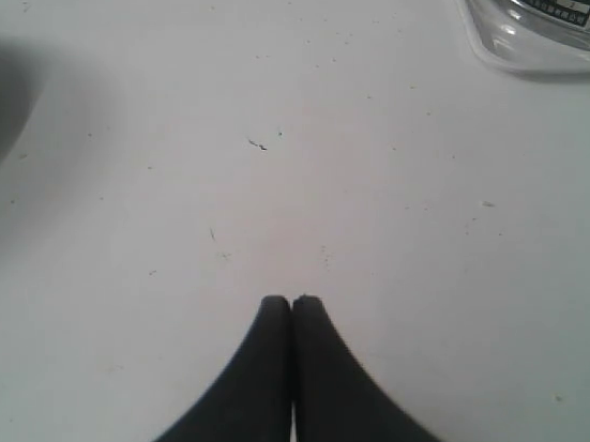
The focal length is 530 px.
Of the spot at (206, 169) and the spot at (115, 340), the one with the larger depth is the spot at (206, 169).
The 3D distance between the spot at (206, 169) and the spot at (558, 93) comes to 23 cm.
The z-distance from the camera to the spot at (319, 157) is 31 cm.
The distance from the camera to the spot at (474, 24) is 38 cm.
